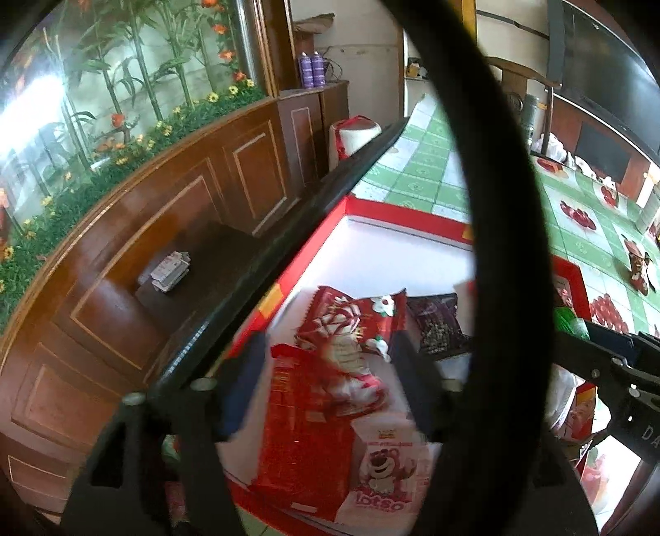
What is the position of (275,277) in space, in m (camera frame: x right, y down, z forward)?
(-0.042, 0.004, 0.201)

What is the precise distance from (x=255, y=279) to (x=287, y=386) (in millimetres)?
102

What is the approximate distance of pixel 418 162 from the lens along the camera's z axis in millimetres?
360

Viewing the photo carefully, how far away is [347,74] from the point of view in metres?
1.246

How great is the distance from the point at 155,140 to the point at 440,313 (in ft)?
2.998

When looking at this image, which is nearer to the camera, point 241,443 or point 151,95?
point 241,443

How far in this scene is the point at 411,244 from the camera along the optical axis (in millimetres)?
229

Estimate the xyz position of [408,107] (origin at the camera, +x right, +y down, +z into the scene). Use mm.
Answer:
(461, -931, 1166)

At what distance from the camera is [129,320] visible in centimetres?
65.3

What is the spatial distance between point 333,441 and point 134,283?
0.833 meters

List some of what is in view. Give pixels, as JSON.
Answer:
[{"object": "red-and-white patterned snack", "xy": [351, 330]}]

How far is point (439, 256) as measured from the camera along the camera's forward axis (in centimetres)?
21.6

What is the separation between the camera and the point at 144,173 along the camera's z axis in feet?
1.919

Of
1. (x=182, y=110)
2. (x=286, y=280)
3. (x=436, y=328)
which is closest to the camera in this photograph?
(x=436, y=328)

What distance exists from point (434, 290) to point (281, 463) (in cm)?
16.8

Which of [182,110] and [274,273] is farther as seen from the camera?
[182,110]

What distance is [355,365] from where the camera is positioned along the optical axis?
0.412 ft

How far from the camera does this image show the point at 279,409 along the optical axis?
133mm
